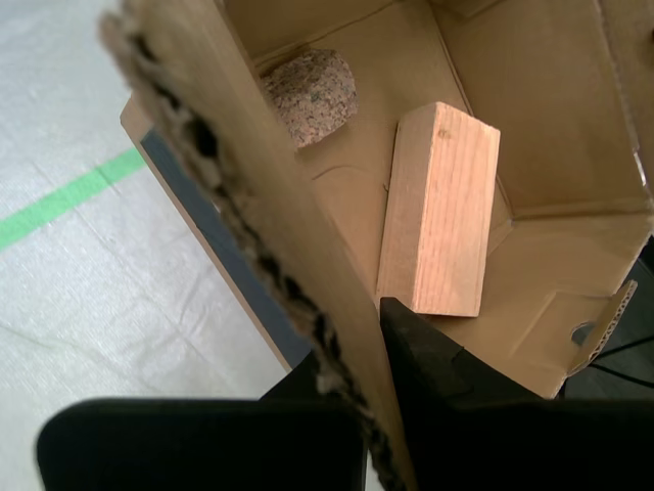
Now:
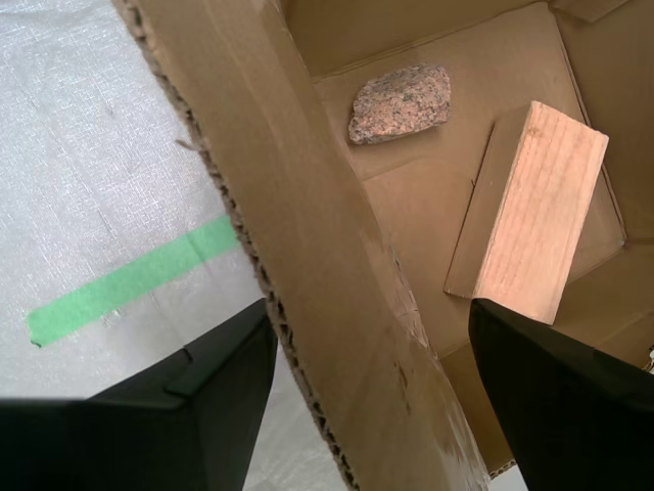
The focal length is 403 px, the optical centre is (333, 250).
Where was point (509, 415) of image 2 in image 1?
on the gripper
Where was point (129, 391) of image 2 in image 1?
on the gripper
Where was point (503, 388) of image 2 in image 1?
on the gripper
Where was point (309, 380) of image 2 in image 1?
moved
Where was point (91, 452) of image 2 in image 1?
on the gripper
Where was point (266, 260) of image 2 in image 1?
moved
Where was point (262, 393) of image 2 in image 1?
on the gripper
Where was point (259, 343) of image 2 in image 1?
on the gripper
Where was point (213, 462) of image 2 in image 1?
on the gripper
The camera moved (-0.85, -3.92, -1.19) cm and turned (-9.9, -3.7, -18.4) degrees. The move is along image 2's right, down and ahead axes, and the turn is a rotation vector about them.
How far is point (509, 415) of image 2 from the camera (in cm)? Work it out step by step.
Same point in image 1: it moves with the camera, so can't triangulate
Estimated depth ~ 8.6 cm
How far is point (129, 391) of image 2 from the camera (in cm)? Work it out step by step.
Same point in image 1: it moves with the camera, so can't triangulate
Estimated depth ~ 5.8 cm
